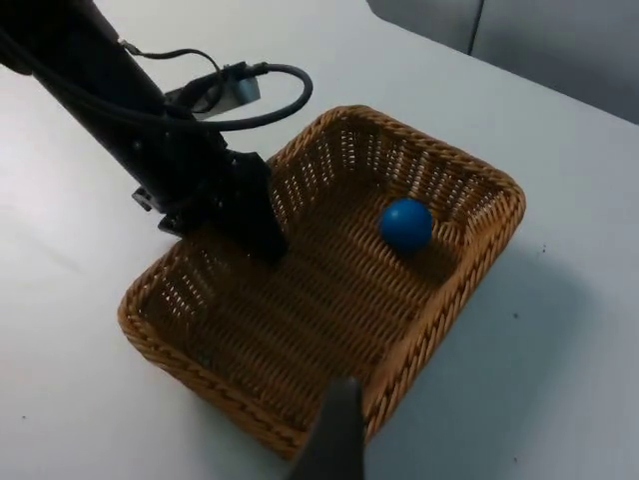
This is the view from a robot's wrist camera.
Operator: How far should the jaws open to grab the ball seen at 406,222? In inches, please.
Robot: 1.7 inches
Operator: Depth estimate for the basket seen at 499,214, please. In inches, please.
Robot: 19.6 inches
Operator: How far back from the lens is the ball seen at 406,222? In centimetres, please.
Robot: 50.4 centimetres
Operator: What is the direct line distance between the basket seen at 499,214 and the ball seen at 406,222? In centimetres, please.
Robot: 7.5 centimetres
